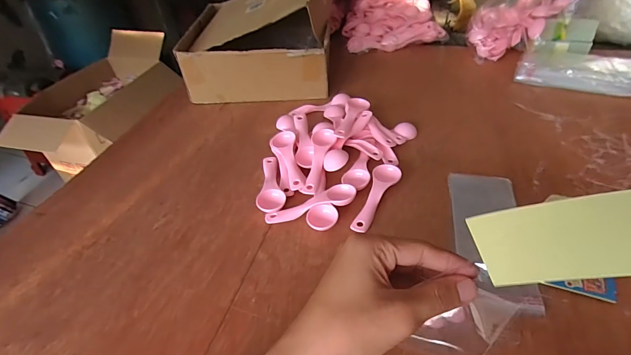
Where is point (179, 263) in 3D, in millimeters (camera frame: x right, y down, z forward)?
(-157, 99, 398)

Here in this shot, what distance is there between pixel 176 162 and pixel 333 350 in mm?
425

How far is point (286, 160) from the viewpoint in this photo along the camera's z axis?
48.9cm

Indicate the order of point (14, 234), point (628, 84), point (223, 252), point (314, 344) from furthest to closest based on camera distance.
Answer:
1. point (628, 84)
2. point (14, 234)
3. point (223, 252)
4. point (314, 344)

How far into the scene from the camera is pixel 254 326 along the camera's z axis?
329 mm

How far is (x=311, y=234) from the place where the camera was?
1.333ft

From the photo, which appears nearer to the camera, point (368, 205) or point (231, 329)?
point (231, 329)

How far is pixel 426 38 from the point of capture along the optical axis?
2.547ft

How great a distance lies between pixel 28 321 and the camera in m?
0.36

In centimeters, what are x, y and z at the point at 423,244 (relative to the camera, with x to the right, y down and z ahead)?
(7.5, 4.6, 23.6)

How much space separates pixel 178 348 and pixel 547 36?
0.81 metres

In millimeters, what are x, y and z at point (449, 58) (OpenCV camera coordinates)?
(290, -258, 744)

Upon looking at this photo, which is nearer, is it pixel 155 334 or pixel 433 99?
pixel 155 334

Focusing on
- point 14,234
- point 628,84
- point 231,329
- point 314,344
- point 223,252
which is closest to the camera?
point 314,344

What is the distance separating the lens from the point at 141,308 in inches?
14.01

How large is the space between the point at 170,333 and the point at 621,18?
0.95 meters

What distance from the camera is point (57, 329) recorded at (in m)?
0.35

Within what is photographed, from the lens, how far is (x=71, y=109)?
6.739ft

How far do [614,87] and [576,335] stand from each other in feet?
1.56

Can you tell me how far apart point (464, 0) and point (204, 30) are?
589mm

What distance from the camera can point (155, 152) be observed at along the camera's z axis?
1.849 ft

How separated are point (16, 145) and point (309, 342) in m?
2.10

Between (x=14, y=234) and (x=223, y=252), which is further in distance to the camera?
(x=14, y=234)
